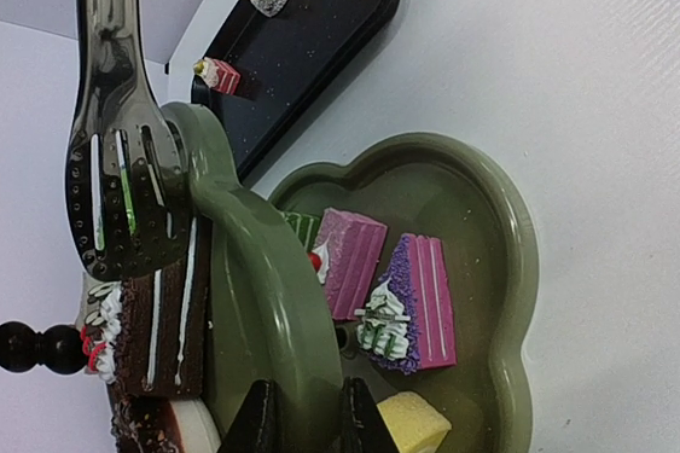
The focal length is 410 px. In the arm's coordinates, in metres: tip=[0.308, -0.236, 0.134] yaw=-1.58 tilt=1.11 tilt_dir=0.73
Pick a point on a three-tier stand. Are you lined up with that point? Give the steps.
Three-tier stand: at (286, 325)
Going straight down, the gripper lands at: (536, 341)
Error right in the picture ≈ 0.001 m
Error up in the picture ≈ 0.019 m
Picture right, in the arm's axes = (cos(yaw), sin(yaw)) = (cos(-1.58), sin(-1.58)) = (-0.009, -1.000)
Picture up, in the arm's axes = (-sin(yaw), cos(yaw)) = (1.000, -0.009)
Move = error right × picture right + error up × picture up = 0.001 × (-0.009, -1.000) + 0.019 × (1.000, -0.009) = (0.019, -0.001) m
New position = tip + move = (0.308, -0.236) + (0.019, -0.001) = (0.327, -0.237) m
Distance to move = √(0.019² + (-0.001)²) = 0.019 m
Lined up (within 0.02 m)? 0.019 < 0.02, so yes
